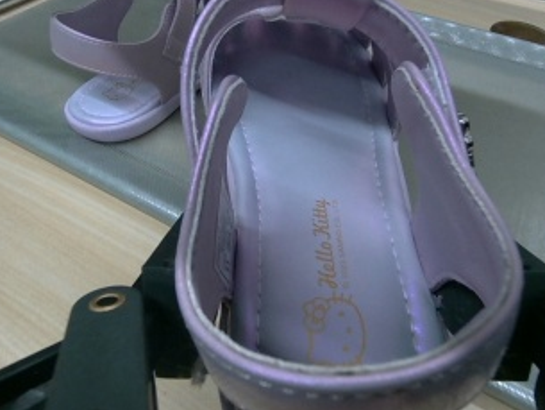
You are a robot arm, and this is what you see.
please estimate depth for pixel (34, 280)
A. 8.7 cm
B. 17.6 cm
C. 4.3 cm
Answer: B
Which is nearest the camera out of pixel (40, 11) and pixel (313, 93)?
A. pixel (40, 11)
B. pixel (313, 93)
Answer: B
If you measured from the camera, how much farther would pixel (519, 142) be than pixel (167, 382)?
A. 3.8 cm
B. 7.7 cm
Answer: B
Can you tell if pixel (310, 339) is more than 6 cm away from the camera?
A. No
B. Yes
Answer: B
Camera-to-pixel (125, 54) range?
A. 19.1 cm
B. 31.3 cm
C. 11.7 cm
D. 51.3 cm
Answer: A
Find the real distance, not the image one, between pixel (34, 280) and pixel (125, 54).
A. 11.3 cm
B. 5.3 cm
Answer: A
